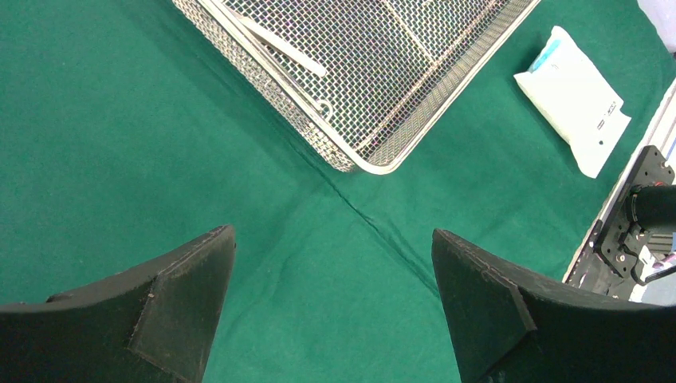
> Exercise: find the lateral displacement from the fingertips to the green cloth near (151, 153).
left by 6 in
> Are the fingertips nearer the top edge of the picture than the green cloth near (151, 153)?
no
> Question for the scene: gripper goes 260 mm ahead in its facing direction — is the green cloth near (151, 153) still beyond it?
no
